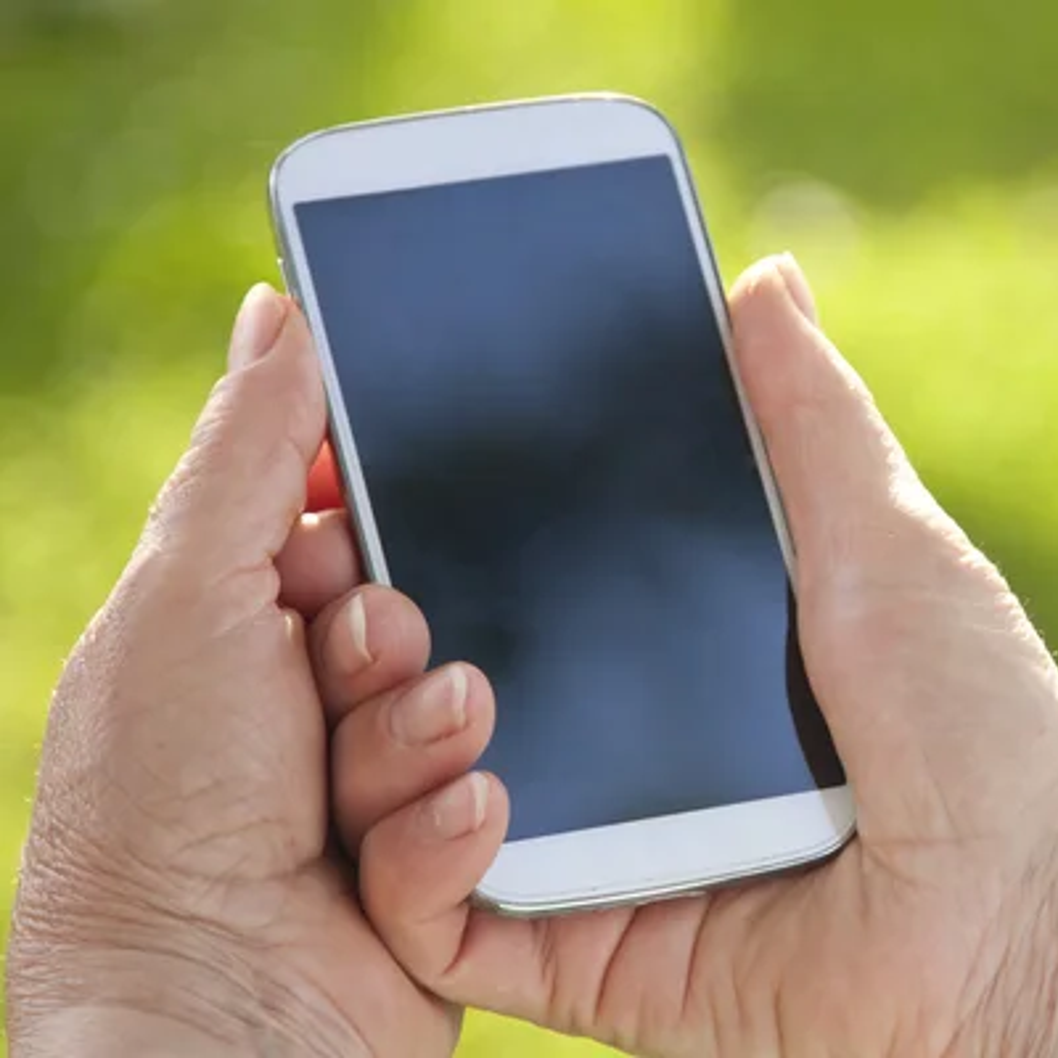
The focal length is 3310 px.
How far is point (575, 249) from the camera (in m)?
0.560
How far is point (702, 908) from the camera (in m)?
0.537
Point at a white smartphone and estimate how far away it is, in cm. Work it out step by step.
Position in the image: (564, 485)
Edge pixels: (437, 120), (715, 882)
Apparent size = sqrt((715 - 437)**2 + (882 - 120)**2) = 811 px
True size ~ 13.4 cm
Distance = focal length * true size / apparent size = 3310 * 13.4 / 811 = 54.7 cm
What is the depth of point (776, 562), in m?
0.549
